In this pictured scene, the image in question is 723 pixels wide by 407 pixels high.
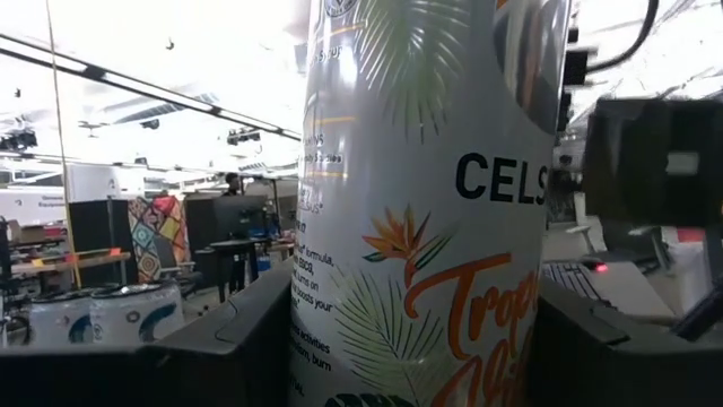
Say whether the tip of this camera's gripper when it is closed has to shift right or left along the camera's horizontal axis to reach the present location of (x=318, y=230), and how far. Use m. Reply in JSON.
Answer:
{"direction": "left", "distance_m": 0.019}

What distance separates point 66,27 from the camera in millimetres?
3016

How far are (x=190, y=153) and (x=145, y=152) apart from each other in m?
0.533

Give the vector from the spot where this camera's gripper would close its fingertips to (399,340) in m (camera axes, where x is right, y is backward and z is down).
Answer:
(-0.004, 0.046, 0.004)

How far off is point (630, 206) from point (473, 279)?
0.463ft

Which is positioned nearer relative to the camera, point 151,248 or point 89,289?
point 89,289

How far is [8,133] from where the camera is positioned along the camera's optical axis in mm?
4444

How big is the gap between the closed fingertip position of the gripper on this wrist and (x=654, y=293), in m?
1.041

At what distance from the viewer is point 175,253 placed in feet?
16.169

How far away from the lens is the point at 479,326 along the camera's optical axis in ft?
0.216

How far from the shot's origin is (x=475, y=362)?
6.6cm

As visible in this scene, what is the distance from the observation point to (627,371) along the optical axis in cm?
5.7

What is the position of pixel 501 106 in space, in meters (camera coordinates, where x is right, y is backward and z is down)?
(0.023, -0.062, -0.017)

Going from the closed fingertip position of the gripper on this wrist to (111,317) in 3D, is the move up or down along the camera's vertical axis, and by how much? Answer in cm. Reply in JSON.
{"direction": "down", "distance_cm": 5.4}

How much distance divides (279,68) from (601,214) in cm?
432.8

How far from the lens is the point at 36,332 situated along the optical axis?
0.828 feet

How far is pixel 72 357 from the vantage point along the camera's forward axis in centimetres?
3.4

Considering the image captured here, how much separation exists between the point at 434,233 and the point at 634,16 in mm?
5393

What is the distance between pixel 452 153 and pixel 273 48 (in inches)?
164.01

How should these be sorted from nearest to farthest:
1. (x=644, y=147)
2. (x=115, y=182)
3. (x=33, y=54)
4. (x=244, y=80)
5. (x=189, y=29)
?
(x=644, y=147)
(x=33, y=54)
(x=189, y=29)
(x=244, y=80)
(x=115, y=182)

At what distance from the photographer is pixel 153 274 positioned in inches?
186.42

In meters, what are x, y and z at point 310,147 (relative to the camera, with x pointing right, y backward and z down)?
(-0.011, -0.073, -0.012)

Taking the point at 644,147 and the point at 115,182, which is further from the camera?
the point at 115,182

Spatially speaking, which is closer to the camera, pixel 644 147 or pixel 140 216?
pixel 644 147

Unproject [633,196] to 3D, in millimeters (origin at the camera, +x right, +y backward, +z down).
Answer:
(121, -163, -5)

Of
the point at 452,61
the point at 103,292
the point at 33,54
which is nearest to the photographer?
the point at 452,61

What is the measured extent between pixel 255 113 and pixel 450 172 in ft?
15.154
